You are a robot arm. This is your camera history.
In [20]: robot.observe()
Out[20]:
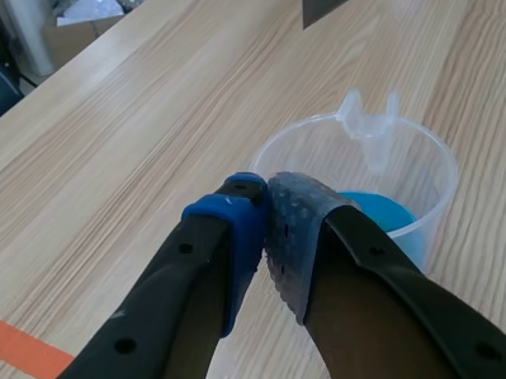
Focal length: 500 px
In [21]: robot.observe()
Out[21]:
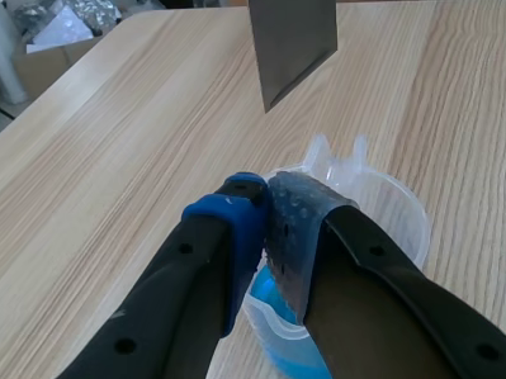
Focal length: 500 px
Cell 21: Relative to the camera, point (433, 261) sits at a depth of 11.9 in.
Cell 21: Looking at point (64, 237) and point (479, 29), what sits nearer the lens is point (64, 237).
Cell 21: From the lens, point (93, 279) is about 13.3 in away.
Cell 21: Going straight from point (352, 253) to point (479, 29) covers 18.5 in.
